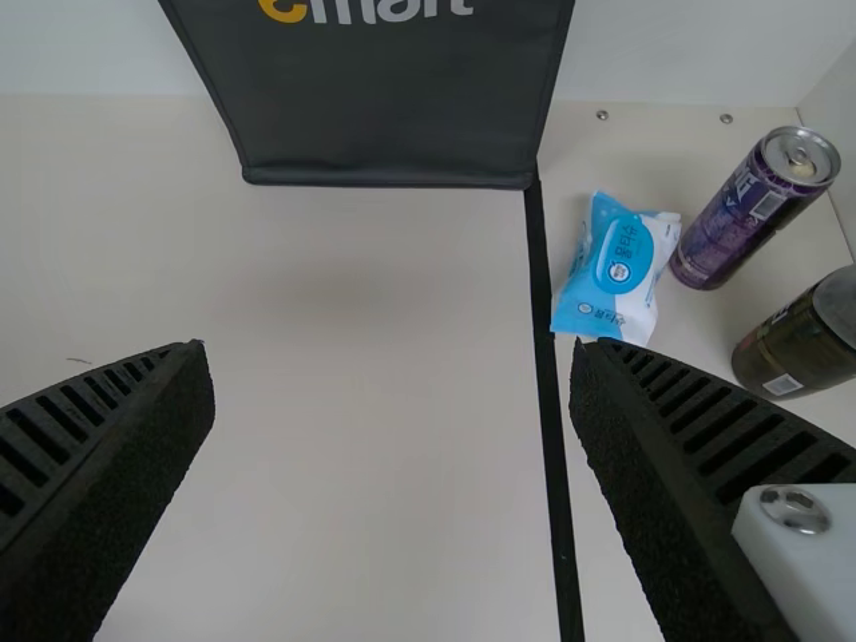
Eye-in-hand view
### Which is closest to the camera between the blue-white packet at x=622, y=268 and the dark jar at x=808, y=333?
the dark jar

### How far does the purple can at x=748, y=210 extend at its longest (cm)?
15.8cm

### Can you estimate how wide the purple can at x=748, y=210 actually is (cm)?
5.3cm

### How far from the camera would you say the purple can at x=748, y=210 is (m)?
0.398m

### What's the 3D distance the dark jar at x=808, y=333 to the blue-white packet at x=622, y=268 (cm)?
14.0cm

